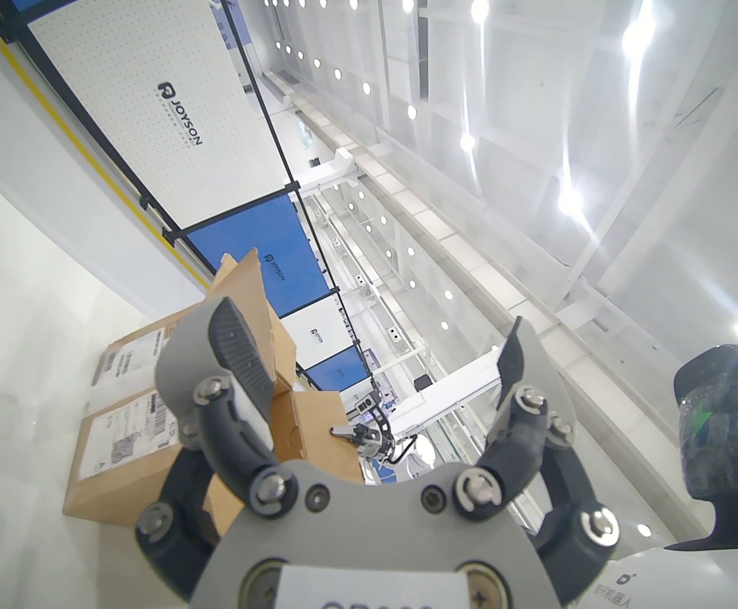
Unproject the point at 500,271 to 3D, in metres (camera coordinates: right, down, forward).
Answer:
(2.524, -0.675, 5.553)

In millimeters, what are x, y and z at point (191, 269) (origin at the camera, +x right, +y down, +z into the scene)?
(-1681, -326, 2457)

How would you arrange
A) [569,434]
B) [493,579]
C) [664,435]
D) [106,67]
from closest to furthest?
[493,579] → [569,434] → [106,67] → [664,435]

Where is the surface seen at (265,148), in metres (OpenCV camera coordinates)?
(-0.878, -1.245, 2.142)

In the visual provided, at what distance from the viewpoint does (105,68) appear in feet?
4.713

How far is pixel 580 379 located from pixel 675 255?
221.4 centimetres

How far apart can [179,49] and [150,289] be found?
1505 mm

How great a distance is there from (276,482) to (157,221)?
112.40 inches

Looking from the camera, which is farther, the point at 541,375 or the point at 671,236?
the point at 671,236

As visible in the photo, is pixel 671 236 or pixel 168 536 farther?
pixel 671 236

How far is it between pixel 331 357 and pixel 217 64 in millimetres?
3831

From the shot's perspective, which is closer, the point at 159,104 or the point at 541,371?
the point at 541,371

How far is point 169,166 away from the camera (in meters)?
1.931

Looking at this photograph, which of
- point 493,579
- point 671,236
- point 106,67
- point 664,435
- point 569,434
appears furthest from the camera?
point 664,435

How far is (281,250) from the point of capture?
2860 millimetres

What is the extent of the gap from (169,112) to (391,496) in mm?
2532

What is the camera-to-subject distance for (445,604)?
4.5 cm

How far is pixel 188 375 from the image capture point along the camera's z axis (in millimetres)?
79

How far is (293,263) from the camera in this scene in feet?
10.045

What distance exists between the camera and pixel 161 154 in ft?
6.093

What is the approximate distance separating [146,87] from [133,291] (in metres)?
1.285

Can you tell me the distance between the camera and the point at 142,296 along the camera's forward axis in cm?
165.0

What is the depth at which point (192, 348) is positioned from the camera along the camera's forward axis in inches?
3.29
